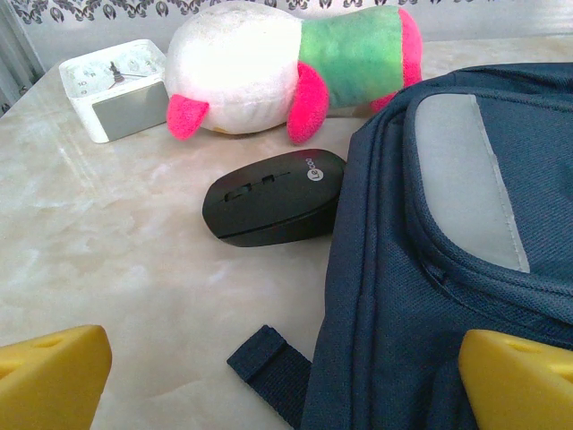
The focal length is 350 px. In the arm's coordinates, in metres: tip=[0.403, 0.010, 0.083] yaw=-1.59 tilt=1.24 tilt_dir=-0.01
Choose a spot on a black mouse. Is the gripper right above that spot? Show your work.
Black mouse: at (273, 196)
Where the gripper would land: (285, 420)
Offset right in the image ~ -0.007 m
Offset up in the image ~ 0.108 m
Image right, in the arm's axes = (cos(yaw), sin(yaw)) = (cos(-1.59), sin(-1.59)) = (-0.019, -1.000)
Image up, in the arm's axes = (-sin(yaw), cos(yaw)) = (1.000, -0.019)
Move = offset right * image right + offset up * image up = -0.007 * (-0.019, -1.000) + 0.108 * (1.000, -0.019) = (0.108, 0.005) m
New position = tip + move = (0.403, 0.010) + (0.108, 0.005) = (0.511, 0.015) m
Distance to move = sqrt(0.108**2 + 0.005**2) = 0.108 m
Lined up (within 0.02 m)? 0.108 >= 0.02, so no
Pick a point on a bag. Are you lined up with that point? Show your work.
Bag: at (448, 270)
Where the gripper would land: (285, 420)
Offset right in the image ~ 0.055 m
Offset up in the image ~ 0.030 m
Image right, in the arm's axes = (cos(yaw), sin(yaw)) = (cos(-1.59), sin(-1.59)) = (-0.019, -1.000)
Image up, in the arm's axes = (-sin(yaw), cos(yaw)) = (1.000, -0.019)
Move = offset right * image right + offset up * image up = 0.055 * (-0.019, -1.000) + 0.030 * (1.000, -0.019) = (0.029, -0.056) m
New position = tip + move = (0.403, 0.010) + (0.029, -0.056) = (0.432, -0.046) m
Distance to move = sqrt(0.029**2 + (-0.056)**2) = 0.063 m
Lined up (within 0.02 m)? 0.063 >= 0.02, so no
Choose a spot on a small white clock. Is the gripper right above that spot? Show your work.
Small white clock: at (112, 88)
Where the gripper would land: (285, 420)
Offset right in the image ~ -0.131 m
Offset up in the image ~ 0.214 m
Image right, in the arm's axes = (cos(yaw), sin(yaw)) = (cos(-1.59), sin(-1.59)) = (-0.019, -1.000)
Image up, in the arm's axes = (-sin(yaw), cos(yaw)) = (1.000, -0.019)
Move = offset right * image right + offset up * image up = -0.131 * (-0.019, -1.000) + 0.214 * (1.000, -0.019) = (0.216, 0.127) m
New position = tip + move = (0.403, 0.010) + (0.216, 0.127) = (0.619, 0.137) m
Distance to move = sqrt(0.216**2 + 0.127**2) = 0.251 m
Lined up (within 0.02 m)? 0.251 >= 0.02, so no
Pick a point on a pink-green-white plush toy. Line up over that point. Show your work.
Pink-green-white plush toy: at (295, 63)
Where the gripper would land: (285, 420)
Offset right in the image ~ 0.007 m
Offset up in the image ~ 0.208 m
Image right, in the arm's axes = (cos(yaw), sin(yaw)) = (cos(-1.59), sin(-1.59)) = (-0.019, -1.000)
Image up, in the arm's axes = (-sin(yaw), cos(yaw)) = (1.000, -0.019)
Move = offset right * image right + offset up * image up = 0.007 * (-0.019, -1.000) + 0.208 * (1.000, -0.019) = (0.208, -0.011) m
New position = tip + move = (0.403, 0.010) + (0.208, -0.011) = (0.611, -0.001) m
Distance to move = sqrt(0.208**2 + (-0.011)**2) = 0.208 m
Lined up before the move (within 0.02 m)? 0.208 >= 0.02, so no
